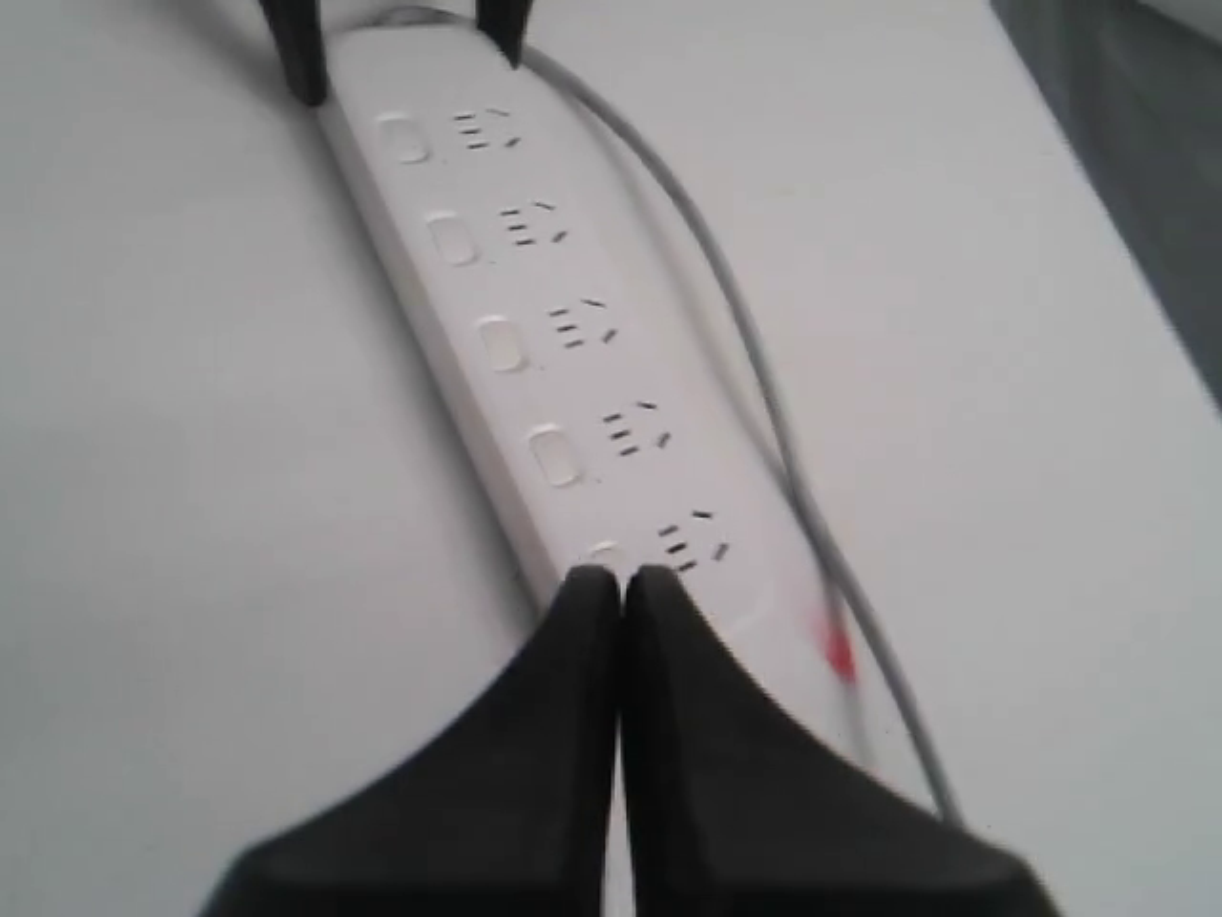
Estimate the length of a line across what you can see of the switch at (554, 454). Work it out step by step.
Physical size ≈ 2.0 cm
Opposite edges: (543, 429), (569, 484)
Size in the image = √((569 - 543)² + (484 - 429)²) = 61 px
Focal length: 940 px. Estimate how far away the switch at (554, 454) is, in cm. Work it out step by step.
Depth = focal length · physical size / size in the image = 940 · 2.0 / 61 = 30.8 cm
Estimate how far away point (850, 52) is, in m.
0.501
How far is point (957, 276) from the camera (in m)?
0.461
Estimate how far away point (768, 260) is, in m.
0.414
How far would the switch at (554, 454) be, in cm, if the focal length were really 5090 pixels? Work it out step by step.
Depth = focal length · physical size / size in the image = 5090 · 2.0 / 61 = 166.9 cm
